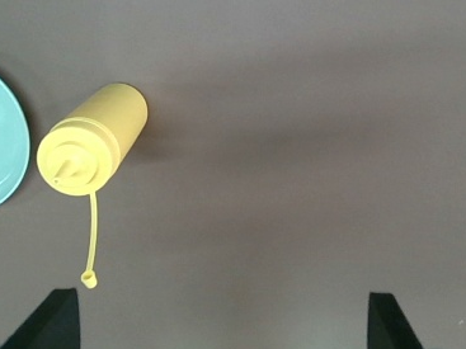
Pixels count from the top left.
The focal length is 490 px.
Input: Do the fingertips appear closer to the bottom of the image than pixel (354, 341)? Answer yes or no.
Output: no
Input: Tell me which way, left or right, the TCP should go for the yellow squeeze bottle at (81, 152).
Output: left
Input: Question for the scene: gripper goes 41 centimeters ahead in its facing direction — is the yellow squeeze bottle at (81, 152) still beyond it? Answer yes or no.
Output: no
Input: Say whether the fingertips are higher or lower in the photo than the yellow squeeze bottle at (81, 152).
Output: lower
